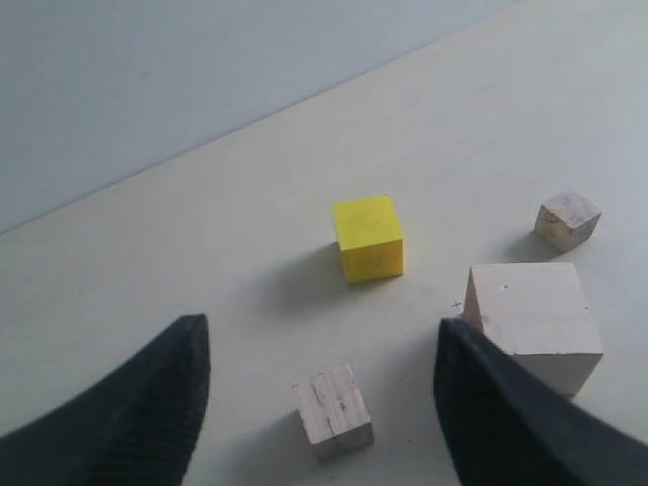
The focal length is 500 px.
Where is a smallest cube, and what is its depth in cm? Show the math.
Pixel: (568, 218)
Edges: (549, 242), (584, 197)
Size in pixels = sqrt((584 - 549)^2 + (242 - 197)^2) = 57 px
True size: about 5.4 cm
Distance = focal length * true size / size in pixels = 500 * 5.4 / 57 = 47.4 cm
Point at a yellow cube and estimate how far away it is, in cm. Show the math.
Pixel: (368, 227)
Edges: (363, 199), (377, 278)
Size in pixels = sqrt((377 - 363)^2 + (278 - 199)^2) = 80 px
True size: about 8.1 cm
Distance = focal length * true size / size in pixels = 500 * 8.1 / 80 = 50.6 cm
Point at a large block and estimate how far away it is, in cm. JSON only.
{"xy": [530, 308], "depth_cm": 38.0}
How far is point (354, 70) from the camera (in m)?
0.73
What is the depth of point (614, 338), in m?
0.44
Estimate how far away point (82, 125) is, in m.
0.59
